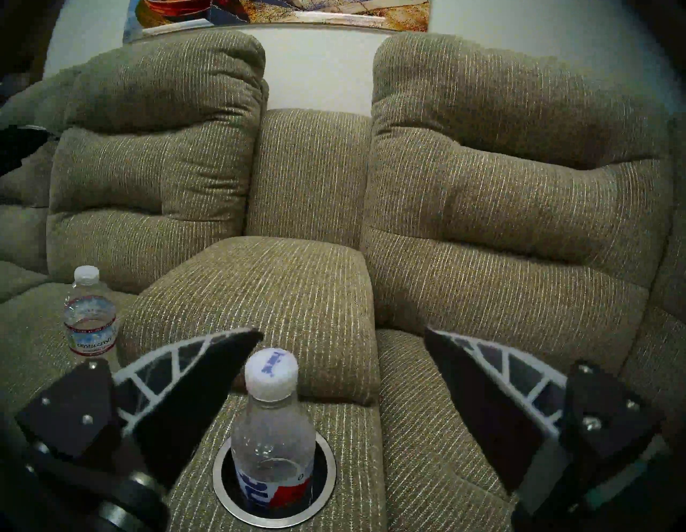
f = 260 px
How much farther into the scene does the small bottle at (x=89, y=316) lie than the labelled bottle at (x=273, y=439)? Use a full sentence.
Answer: Behind the labelled bottle at (x=273, y=439), at a greater camera distance, sits the small bottle at (x=89, y=316), by 6.4 cm.
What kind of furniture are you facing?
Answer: You are facing a beige-brown striped fabric sofa.
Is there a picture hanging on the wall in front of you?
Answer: Yes, there is.
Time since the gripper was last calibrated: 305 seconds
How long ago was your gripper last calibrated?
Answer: 305 seconds ago
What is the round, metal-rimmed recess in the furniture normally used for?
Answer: Holding a drink
